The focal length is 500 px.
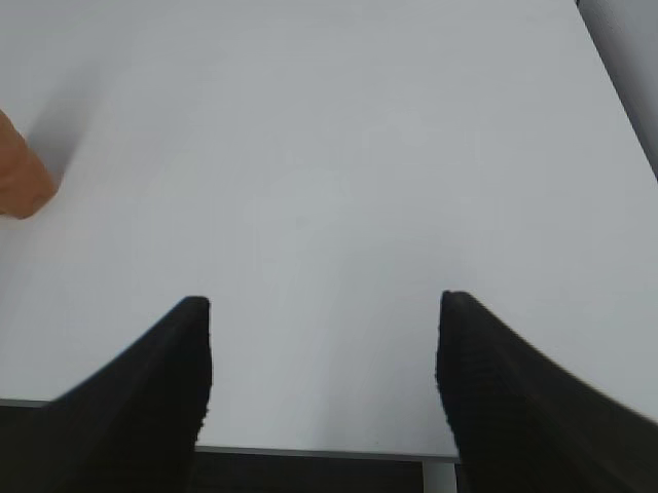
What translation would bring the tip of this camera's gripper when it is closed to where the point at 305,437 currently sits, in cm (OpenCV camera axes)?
(-1.6, 11.4, 21.6)

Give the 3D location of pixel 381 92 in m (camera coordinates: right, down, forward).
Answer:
(0.055, -0.146, 0.547)

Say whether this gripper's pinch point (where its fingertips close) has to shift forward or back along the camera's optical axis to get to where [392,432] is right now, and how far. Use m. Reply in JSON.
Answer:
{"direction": "forward", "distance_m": 0.216}

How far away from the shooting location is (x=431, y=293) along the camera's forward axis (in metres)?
0.40

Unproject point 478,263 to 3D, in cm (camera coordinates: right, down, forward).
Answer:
(12.1, 2.9, 41.4)

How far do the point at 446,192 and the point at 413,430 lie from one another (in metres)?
0.21

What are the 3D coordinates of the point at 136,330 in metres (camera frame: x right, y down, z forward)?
(-0.148, 0.078, 0.385)

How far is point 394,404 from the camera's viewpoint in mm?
348

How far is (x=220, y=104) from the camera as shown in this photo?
0.54 meters

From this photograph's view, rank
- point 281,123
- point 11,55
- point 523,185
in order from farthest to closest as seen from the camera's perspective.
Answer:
point 11,55
point 281,123
point 523,185

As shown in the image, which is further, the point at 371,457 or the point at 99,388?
the point at 371,457

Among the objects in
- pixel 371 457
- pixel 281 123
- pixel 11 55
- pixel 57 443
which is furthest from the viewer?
pixel 11 55

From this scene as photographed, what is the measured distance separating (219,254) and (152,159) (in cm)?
13.8

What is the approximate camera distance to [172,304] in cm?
39.8

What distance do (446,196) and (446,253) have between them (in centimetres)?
6.2

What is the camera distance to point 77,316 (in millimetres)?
393

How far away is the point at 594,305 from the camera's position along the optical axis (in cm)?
38.9

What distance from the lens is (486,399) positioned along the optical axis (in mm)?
92

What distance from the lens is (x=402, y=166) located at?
1.578 feet

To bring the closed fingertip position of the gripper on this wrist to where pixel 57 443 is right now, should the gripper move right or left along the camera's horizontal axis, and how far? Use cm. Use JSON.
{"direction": "left", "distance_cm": 3.4}

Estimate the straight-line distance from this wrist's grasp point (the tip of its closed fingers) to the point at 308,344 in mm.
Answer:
262

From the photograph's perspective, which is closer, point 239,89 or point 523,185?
point 523,185

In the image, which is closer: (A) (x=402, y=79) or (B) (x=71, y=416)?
(B) (x=71, y=416)

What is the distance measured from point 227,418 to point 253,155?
0.822 feet

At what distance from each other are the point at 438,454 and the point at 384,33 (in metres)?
0.48

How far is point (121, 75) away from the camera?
0.58 m

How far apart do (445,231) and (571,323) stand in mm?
119
